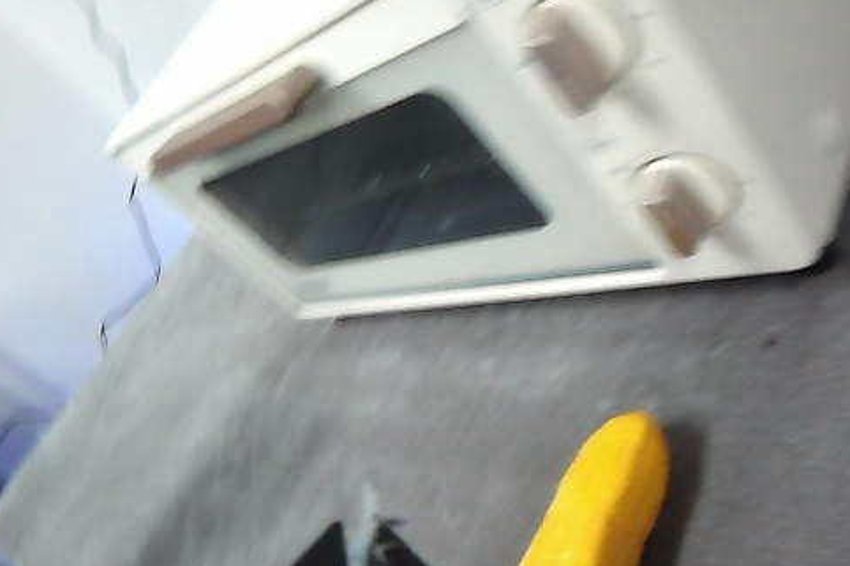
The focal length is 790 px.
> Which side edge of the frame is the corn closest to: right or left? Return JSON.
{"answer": "right"}
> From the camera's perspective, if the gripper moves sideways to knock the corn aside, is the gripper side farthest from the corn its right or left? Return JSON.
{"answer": "left"}
